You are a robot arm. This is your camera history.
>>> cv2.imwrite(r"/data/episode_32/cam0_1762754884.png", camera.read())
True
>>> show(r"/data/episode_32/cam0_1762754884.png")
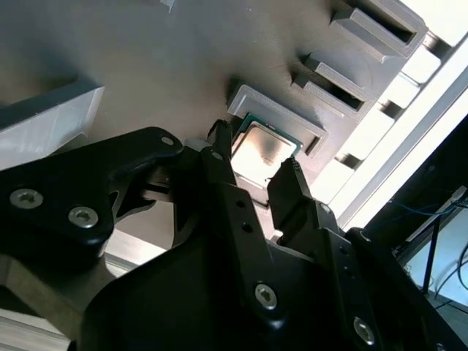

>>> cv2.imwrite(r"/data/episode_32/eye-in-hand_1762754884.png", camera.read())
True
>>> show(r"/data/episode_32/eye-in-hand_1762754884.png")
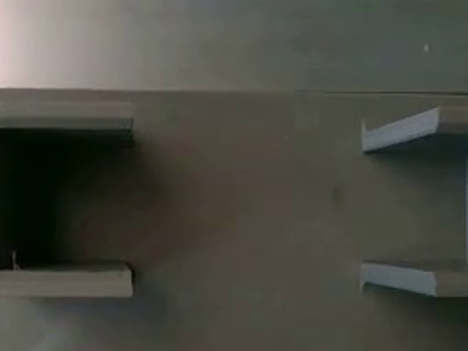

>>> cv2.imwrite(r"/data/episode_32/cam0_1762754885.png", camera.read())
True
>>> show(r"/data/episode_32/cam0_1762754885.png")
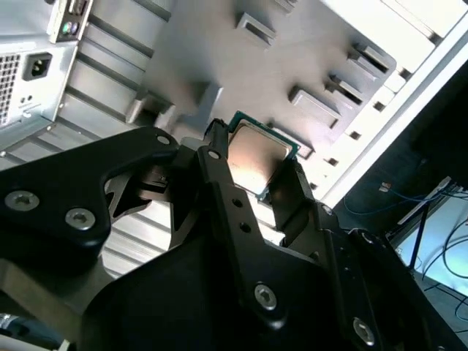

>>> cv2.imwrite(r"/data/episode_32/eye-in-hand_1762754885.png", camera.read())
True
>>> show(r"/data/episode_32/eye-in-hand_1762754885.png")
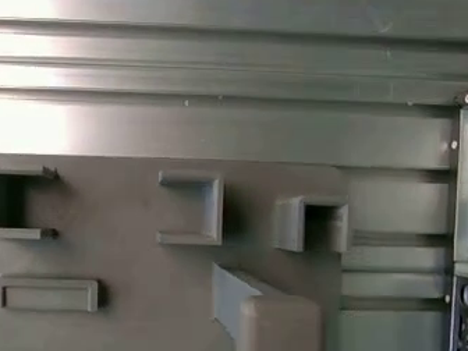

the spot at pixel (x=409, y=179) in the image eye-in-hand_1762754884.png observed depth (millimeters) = 191
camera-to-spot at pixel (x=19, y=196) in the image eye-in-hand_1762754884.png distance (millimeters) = 168
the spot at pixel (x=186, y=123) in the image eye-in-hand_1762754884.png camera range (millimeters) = 181
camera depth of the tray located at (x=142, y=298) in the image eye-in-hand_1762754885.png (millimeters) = 315
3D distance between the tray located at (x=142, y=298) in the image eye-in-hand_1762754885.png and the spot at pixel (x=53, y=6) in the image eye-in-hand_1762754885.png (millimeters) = 180
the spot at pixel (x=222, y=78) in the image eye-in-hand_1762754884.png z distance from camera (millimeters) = 189
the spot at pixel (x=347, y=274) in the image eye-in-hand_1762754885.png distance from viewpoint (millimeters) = 342
